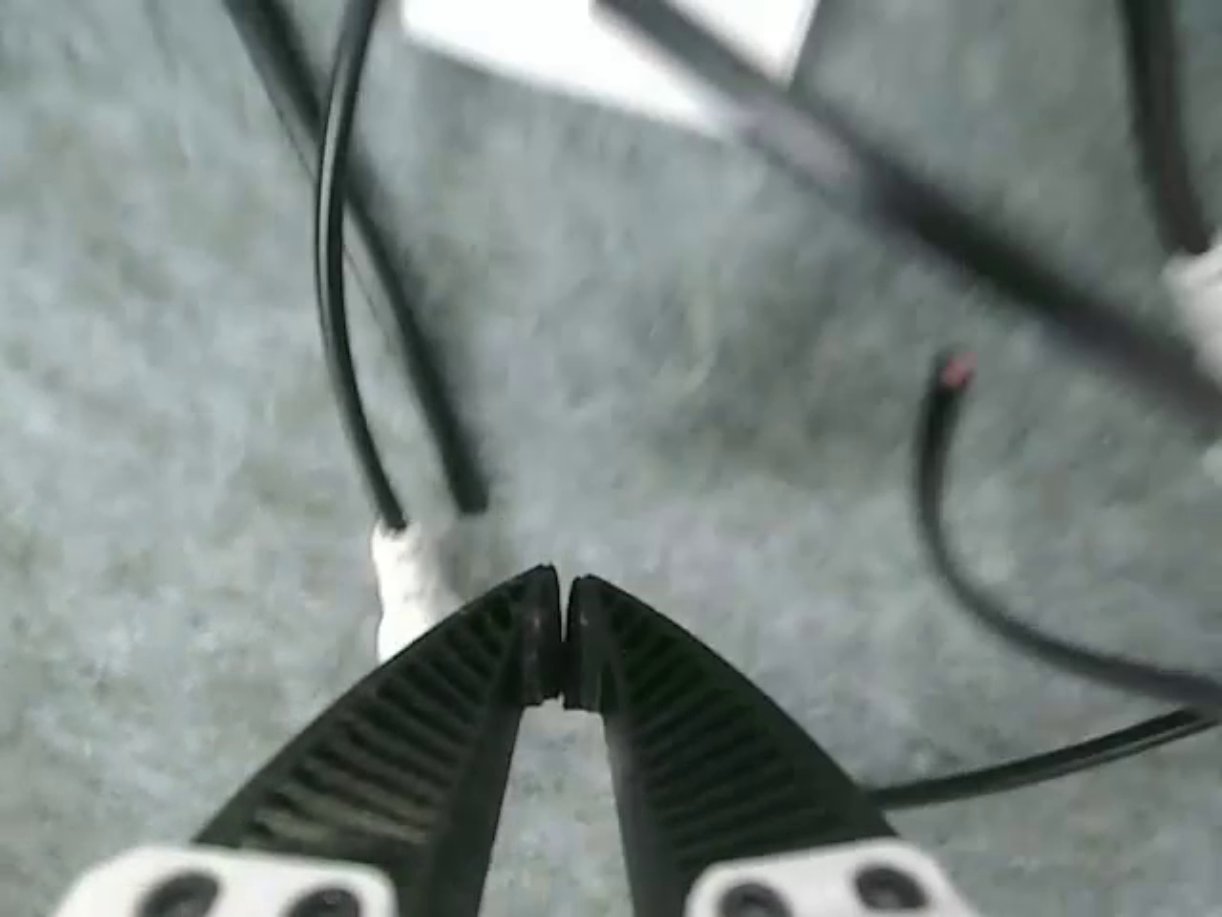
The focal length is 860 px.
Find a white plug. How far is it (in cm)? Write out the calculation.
Pixel: (413, 591)
Opposite edges: (379, 593), (450, 589)
Size in pixels = sqrt((450 - 379)^2 + (593 - 589)^2) = 71 px
Actual size: about 1.3 cm
Depth = focal length * actual size / size in pixels = 860 * 1.3 / 71 = 15.7 cm
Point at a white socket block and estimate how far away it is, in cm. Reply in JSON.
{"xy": [562, 46], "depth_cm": 11.3}
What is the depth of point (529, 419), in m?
0.138
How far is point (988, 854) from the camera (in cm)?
17.9
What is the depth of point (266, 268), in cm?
12.7
